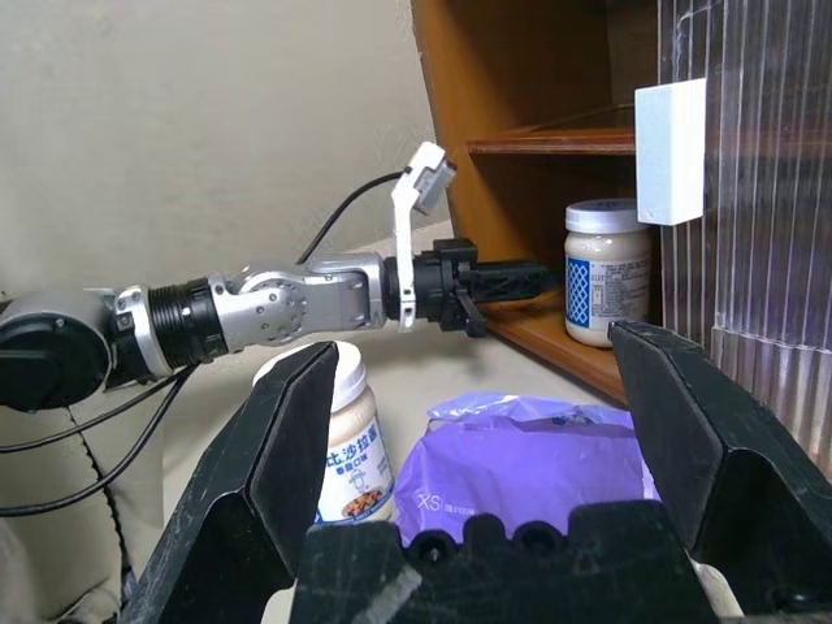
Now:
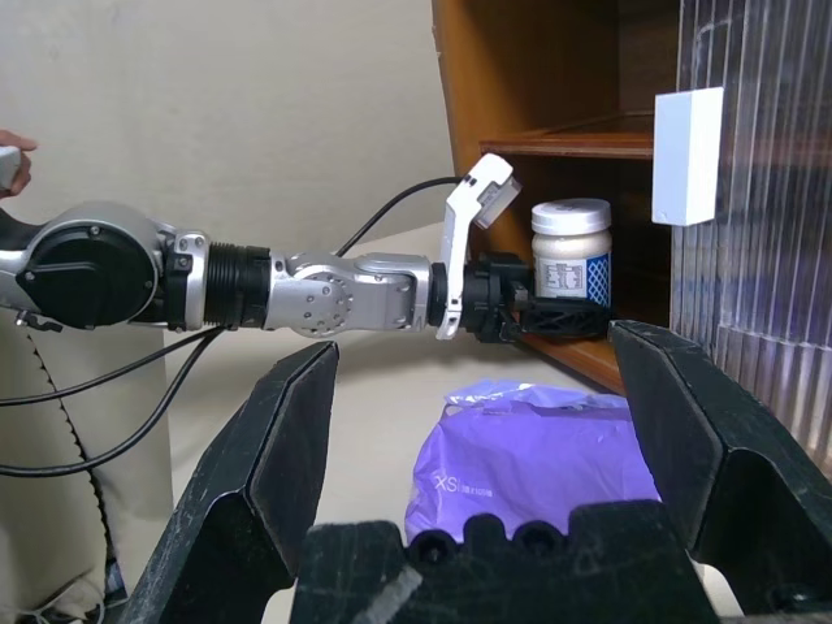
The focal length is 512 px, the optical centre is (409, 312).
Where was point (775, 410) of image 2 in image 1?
[774, 410]
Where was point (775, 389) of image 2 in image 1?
[773, 391]
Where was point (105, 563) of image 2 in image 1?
[121, 572]
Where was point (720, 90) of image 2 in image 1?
[703, 80]
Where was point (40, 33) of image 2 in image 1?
[34, 49]
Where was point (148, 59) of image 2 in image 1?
[141, 70]
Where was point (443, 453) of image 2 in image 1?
[426, 470]
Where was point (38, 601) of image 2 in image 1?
[55, 611]
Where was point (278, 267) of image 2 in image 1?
moved
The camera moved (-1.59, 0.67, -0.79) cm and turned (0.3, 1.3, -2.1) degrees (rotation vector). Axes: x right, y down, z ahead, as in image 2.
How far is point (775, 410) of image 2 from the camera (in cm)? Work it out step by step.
Same point in image 1: (774, 410)
Lens distortion: small
With the camera's turn undone = (774, 410) rotated by (-0.3, -1.3, 2.1) degrees = (753, 424)
Parallax in x = 753 − 775 = -22 px
Pixels from centre = 753 − 409 = 344 px
Depth = (focal length × move right − pixels from centre × move ahead) / parallax = (512 × (-1.59) − 344 × (-0.79)) / (-22) = (-814.08 − (-271.76)) / (-22) = -542.32 / (-22) = 24.7 cm
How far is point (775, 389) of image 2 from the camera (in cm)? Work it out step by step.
Same point in image 1: (773, 391)
Lens distortion: small
With the camera's turn undone = (773, 391) rotated by (-0.3, -1.3, 2.1) degrees = (753, 405)
Parallax in x = 753 − 775 = -22 px
Pixels from centre = 753 − 409 = 344 px
Depth = (focal length × move right − pixels from centre × move ahead) / parallax = (512 × (-1.59) − 344 × (-0.79)) / (-22) = (-814.08 − (-271.76)) / (-22) = -542.32 / (-22) = 24.7 cm
